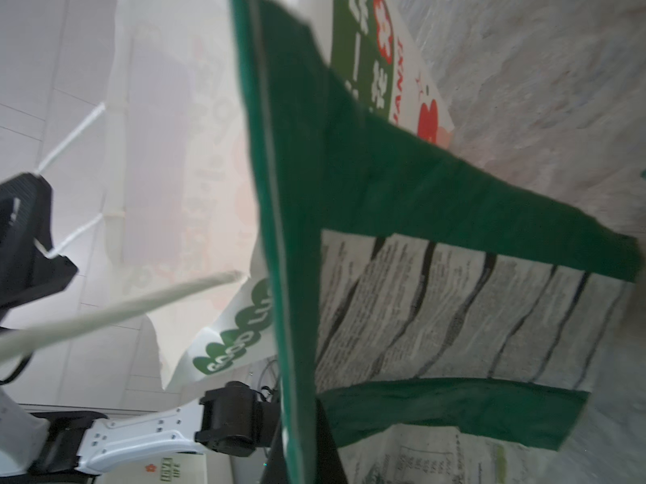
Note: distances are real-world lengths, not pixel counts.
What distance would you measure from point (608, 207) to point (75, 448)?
2.155 ft

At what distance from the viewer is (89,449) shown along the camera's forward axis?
1.178ft

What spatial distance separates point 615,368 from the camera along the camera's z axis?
16.7 centimetres

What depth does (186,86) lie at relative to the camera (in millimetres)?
186

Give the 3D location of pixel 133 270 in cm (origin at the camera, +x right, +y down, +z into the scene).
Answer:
(-13.5, 1.9, 18.3)

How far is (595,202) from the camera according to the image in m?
0.20

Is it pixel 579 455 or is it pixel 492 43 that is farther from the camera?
pixel 492 43

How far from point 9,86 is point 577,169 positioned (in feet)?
2.76

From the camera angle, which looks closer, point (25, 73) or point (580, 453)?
point (580, 453)

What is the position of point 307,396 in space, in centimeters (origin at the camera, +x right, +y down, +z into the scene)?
(-0.4, 3.6, 6.5)

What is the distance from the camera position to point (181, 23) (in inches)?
6.76

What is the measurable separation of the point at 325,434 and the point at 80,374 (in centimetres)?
79.6

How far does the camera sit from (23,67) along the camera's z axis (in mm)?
485

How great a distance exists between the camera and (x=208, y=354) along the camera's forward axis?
0.12 meters

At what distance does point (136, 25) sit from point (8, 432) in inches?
18.25

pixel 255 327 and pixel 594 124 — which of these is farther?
pixel 594 124

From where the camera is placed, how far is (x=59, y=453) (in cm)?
35.1

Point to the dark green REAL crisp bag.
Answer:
(390, 188)
